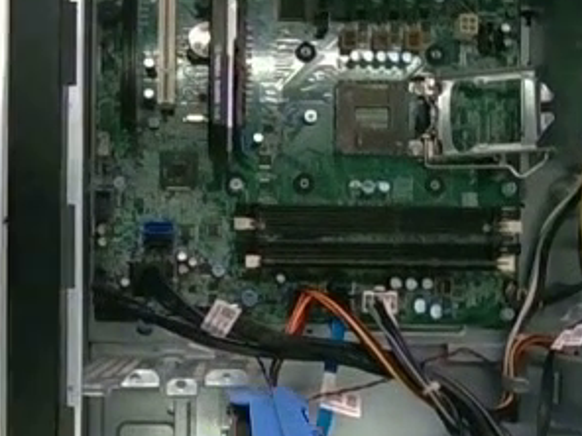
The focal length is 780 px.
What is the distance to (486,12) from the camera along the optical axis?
0.468m

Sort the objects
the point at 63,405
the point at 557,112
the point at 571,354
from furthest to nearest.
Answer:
the point at 557,112
the point at 571,354
the point at 63,405

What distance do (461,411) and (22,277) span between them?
0.225 meters

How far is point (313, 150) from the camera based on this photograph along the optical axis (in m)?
0.454

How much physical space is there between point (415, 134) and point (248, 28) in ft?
0.371

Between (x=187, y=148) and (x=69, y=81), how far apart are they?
158 millimetres

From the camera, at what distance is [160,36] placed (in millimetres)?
441

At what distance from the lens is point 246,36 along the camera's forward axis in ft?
1.495

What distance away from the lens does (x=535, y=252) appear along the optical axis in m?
0.457

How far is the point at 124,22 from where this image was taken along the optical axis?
44.6 cm

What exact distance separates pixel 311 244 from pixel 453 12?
15.7 cm

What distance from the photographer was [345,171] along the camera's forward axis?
0.454m

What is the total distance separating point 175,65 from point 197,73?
1.3 centimetres

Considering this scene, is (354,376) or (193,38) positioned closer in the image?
(354,376)

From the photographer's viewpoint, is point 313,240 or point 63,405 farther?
point 313,240

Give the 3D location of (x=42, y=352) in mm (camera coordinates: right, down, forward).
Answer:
(-92, 49, 279)

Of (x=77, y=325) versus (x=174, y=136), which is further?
(x=174, y=136)

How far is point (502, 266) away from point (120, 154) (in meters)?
0.224

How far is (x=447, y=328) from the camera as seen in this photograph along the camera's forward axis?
45.9 centimetres

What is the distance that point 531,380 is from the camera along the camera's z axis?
1.397 feet

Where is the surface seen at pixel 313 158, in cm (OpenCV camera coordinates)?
(1.2, -3.4, 45.4)

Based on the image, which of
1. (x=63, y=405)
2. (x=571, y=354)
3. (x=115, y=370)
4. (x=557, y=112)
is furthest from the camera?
(x=557, y=112)

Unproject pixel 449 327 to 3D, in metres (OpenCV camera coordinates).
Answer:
(0.092, 0.064, 0.458)
